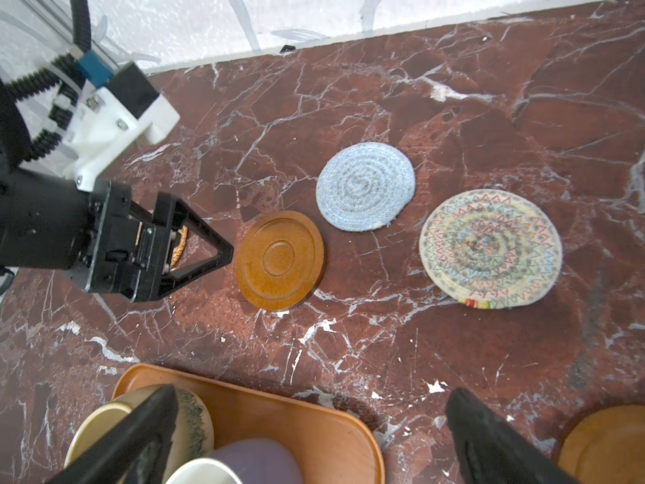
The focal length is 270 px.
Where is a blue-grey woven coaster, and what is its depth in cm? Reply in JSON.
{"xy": [365, 188], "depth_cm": 30.2}
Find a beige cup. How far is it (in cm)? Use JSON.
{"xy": [193, 436], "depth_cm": 22.7}
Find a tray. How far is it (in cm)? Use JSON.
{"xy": [332, 446], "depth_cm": 23.4}
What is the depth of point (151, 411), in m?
0.080
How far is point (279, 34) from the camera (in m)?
0.464
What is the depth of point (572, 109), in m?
0.260
